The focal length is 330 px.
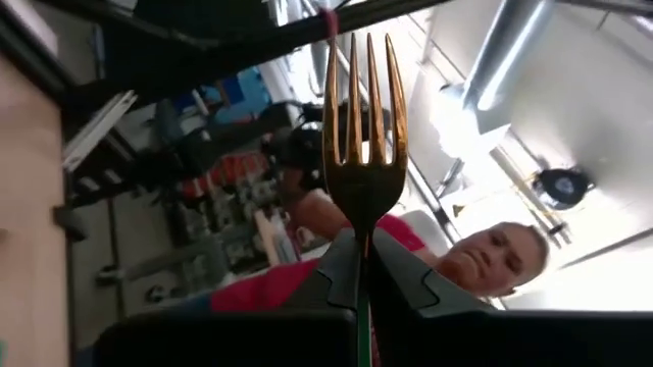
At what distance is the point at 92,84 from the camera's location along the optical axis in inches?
19.91

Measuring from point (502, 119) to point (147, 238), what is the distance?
2983 millimetres

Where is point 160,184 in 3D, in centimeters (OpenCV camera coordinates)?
(-37.9, -0.5, 73.9)

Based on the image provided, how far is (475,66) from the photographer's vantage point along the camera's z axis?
2.269 m

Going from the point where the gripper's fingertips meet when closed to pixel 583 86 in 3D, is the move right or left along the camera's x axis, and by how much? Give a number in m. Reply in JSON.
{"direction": "right", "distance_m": 1.591}

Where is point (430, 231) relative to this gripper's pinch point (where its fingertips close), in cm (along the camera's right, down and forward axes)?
(84.7, 36.8, 269.8)

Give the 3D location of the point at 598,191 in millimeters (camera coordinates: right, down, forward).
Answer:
(1830, 32, 2222)

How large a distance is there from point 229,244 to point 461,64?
2.499 metres

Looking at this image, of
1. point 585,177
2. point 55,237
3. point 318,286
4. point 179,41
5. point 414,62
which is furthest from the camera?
point 414,62

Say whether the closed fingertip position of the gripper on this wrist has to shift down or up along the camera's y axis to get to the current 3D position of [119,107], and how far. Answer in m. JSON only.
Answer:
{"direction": "up", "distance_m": 0.143}

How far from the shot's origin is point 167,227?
3295 millimetres

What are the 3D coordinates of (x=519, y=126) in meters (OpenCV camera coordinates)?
(1.548, -0.484, 2.666)

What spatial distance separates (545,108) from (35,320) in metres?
2.861

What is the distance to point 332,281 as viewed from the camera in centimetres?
6.8

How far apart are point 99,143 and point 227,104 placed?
3.020 metres

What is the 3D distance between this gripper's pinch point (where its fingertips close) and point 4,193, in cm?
41.7

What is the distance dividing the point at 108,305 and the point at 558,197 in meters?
2.914

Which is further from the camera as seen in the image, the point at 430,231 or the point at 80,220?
the point at 430,231

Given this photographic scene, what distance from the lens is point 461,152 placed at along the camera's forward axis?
2730mm

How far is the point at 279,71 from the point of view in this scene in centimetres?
454.4

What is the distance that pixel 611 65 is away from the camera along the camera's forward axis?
6.135 ft

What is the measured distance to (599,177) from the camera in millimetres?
2181

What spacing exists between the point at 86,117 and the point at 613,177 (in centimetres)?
271.4

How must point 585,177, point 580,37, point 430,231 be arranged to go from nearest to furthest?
point 580,37, point 585,177, point 430,231

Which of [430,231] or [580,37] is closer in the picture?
[580,37]

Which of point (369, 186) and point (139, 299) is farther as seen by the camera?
point (139, 299)

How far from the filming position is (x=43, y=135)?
0.441m
